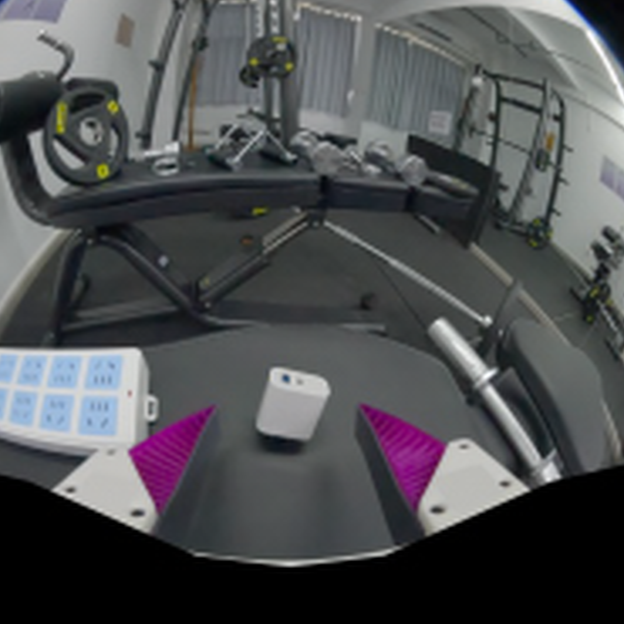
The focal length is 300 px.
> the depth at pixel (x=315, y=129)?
3.74 m.
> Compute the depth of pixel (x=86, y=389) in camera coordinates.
0.18 m.
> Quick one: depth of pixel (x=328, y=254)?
1.60 m.
